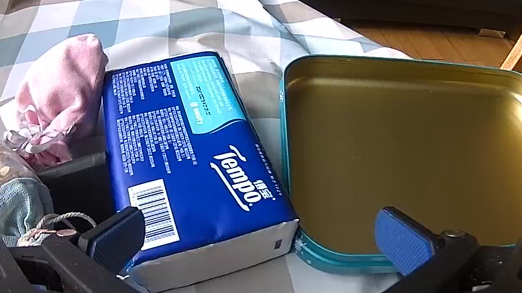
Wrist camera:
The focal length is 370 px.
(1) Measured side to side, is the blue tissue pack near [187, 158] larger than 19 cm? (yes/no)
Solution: no
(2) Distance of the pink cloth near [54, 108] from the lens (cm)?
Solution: 22.5 cm, roughly.
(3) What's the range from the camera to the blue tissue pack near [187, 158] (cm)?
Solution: I'd say 21.0 cm.
